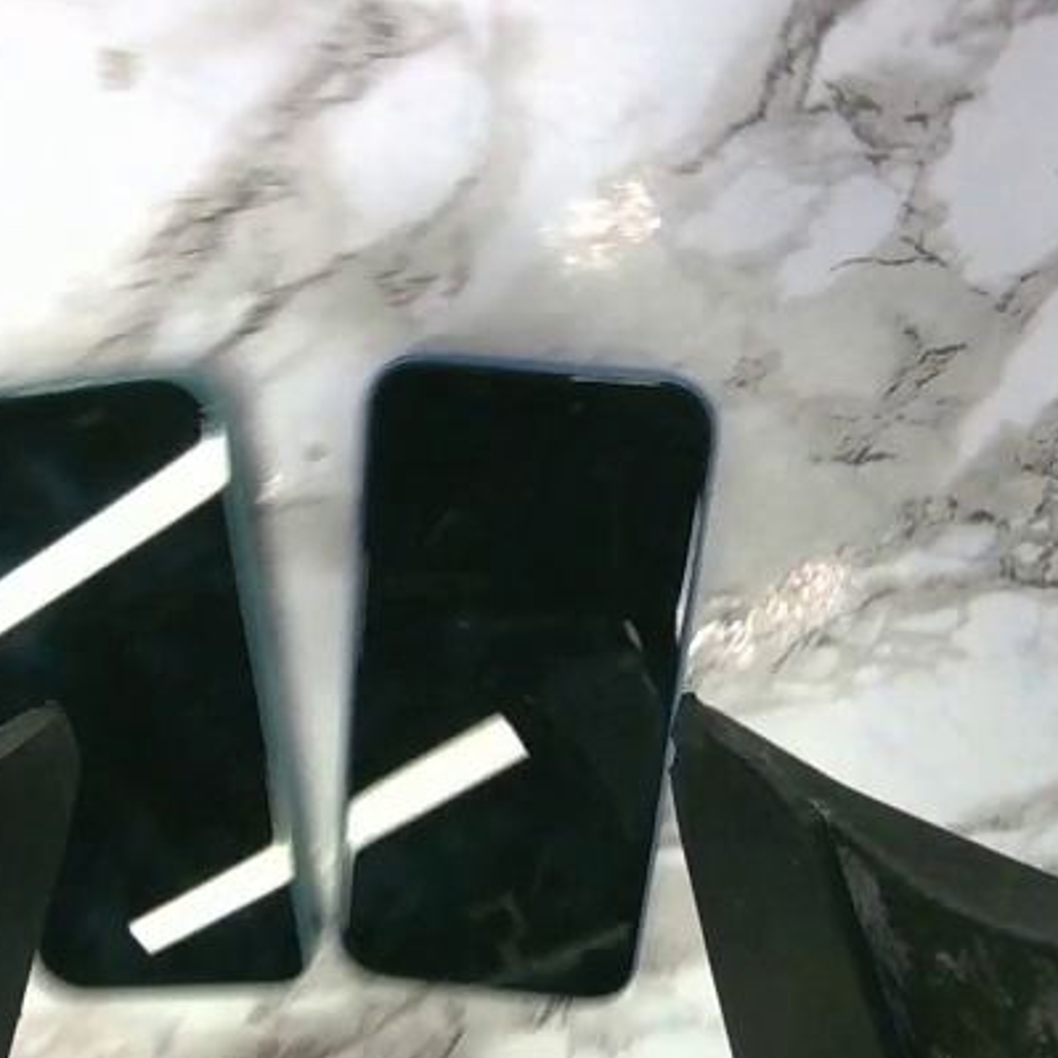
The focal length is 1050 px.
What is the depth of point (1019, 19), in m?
0.191
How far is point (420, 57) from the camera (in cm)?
19.9
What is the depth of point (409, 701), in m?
0.231
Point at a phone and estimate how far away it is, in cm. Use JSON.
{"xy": [531, 494], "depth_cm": 21.4}
